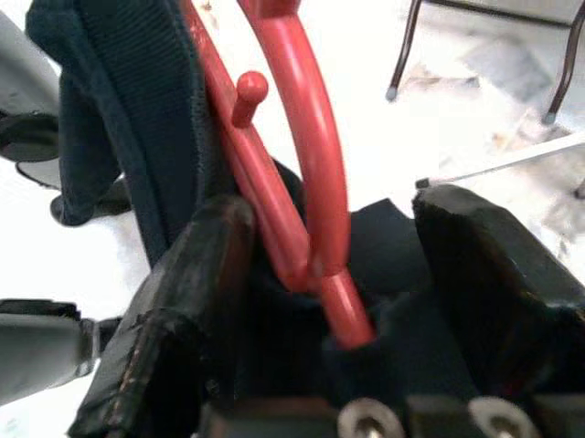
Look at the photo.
> Depth estimate for the red hook near (293, 119), please.
(A) 0.073 m
(B) 0.109 m
(C) 0.032 m
(D) 0.049 m
(A)
> what is distance of the spot at (310, 205) to the camera
(A) 0.237 m
(B) 0.139 m
(C) 0.081 m
(D) 0.406 m
(C)
> More than 0.55 m between the camera and the spot at (535, 109)?
(A) Yes
(B) No
(A)
> What's the depth to the spot at (388, 349)?
(A) 0.669 m
(B) 0.333 m
(C) 0.165 m
(D) 0.082 m
(D)
> how about the spot at (506, 60), is it farther than 2 m from the camera
(A) No
(B) Yes
(A)
> how far is the red hook near (293, 119) from the spot at (506, 60) in real life
(A) 3.103 m
(B) 0.712 m
(C) 1.163 m
(D) 1.900 m
(C)
> Determine whether the spot at (451, 158) is positioned farther from the camera than the spot at (391, 321).
(A) Yes
(B) No
(A)
